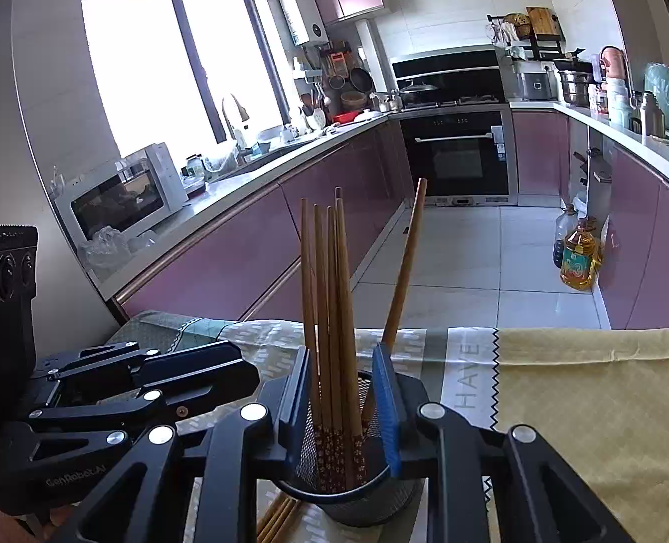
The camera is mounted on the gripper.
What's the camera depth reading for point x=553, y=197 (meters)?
1.78 m

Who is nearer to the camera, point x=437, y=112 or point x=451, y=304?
point x=451, y=304

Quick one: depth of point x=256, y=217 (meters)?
1.02 m

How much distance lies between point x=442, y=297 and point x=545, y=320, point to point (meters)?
0.52 m

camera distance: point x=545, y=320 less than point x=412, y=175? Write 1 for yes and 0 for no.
1

